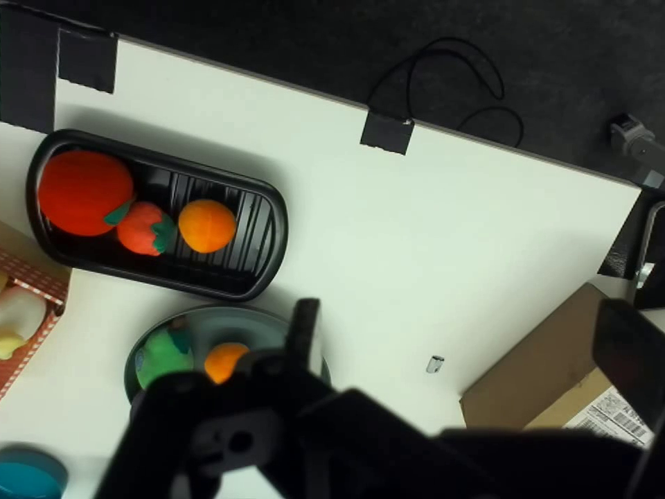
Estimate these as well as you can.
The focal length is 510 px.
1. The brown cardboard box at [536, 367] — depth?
Approximately 61.8 cm.
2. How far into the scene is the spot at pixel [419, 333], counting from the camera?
66.4 cm from the camera.
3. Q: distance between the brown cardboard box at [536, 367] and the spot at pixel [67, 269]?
It comes to 55.5 cm.
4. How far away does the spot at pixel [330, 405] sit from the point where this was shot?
Roughly 9.5 cm.
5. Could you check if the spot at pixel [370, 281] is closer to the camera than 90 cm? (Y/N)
Y
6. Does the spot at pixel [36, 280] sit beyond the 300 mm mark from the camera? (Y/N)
Y
